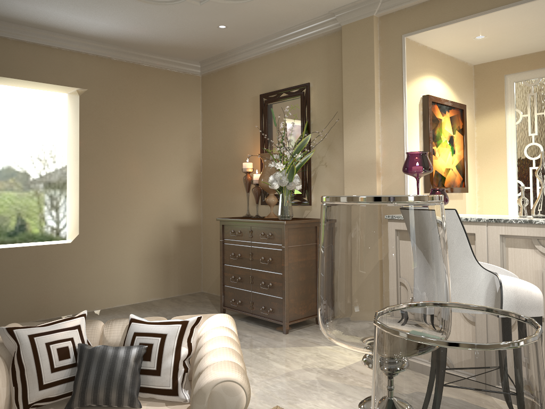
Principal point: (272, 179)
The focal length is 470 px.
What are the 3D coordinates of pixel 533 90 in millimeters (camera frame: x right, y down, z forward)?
(2008, -685, 3633)

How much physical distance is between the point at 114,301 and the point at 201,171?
153 cm

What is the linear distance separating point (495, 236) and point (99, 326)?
185 centimetres

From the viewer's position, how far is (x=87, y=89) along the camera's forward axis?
13.6ft

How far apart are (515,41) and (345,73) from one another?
1.20 meters

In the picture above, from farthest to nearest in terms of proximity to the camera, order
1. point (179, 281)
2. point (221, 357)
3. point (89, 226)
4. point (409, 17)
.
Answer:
point (179, 281) → point (89, 226) → point (409, 17) → point (221, 357)

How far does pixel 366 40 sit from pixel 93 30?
88.2 inches

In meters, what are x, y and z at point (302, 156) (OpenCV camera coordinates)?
(0.23, -0.17, 3.57)

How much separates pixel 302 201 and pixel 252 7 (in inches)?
60.6

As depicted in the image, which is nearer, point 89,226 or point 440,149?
point 440,149

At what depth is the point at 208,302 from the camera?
4399 millimetres

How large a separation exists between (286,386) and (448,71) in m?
2.60

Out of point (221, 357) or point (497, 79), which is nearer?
point (221, 357)

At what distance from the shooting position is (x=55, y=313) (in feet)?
12.8

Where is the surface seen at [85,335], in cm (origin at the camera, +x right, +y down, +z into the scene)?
(-62, 52, 157)

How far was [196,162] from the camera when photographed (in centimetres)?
491

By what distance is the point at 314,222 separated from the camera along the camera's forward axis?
3611mm

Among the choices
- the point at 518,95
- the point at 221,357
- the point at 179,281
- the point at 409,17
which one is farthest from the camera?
the point at 179,281

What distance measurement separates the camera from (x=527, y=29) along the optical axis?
3.09 m

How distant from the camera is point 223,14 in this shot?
142 inches

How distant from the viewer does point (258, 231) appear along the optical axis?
3.61 m

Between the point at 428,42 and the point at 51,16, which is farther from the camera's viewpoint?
the point at 51,16

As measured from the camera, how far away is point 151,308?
13.8ft
